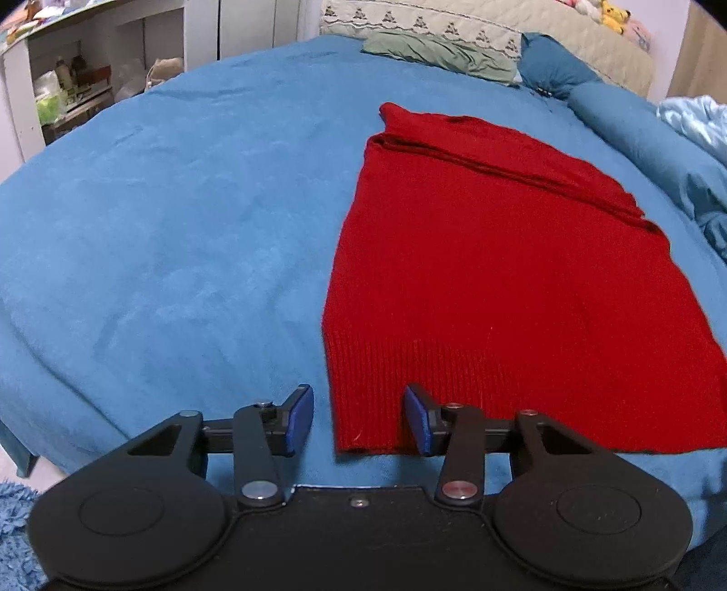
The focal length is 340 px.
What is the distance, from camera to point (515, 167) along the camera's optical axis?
37.0 cm

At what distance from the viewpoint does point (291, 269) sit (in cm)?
20.7

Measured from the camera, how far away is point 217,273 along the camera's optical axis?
0.199 meters

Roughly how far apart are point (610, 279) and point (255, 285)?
30.0 centimetres

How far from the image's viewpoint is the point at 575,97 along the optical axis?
92.0cm

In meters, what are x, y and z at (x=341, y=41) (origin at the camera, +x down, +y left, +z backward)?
(-1.269, 0.079, -1.173)

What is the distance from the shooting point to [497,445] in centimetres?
9.5

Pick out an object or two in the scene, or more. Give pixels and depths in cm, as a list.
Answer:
- blue bedsheet (159,227): 22.2 cm
- green pillow (436,50): 101.4 cm
- red knitted garment (500,282): 22.1 cm

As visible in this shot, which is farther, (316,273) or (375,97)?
(375,97)

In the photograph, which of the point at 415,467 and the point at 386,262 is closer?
the point at 415,467

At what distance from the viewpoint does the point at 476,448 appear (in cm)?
7.8

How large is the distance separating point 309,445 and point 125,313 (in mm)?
137

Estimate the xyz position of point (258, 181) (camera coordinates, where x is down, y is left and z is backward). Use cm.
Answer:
(-12.1, 9.0, -27.6)

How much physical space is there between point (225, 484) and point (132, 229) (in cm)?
20.9

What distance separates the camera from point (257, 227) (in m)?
0.231

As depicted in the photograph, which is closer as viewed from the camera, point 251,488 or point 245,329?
point 251,488

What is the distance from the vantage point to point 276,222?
0.237 meters

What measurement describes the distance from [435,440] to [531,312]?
0.482ft
